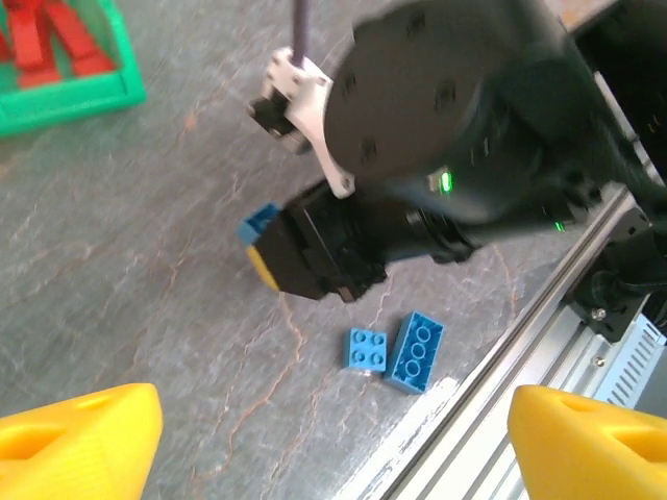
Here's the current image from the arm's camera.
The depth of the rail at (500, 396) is 0.37 metres.
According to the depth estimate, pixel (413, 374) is 0.34 metres from the camera.
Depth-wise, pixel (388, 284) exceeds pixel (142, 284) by 0.06 metres.
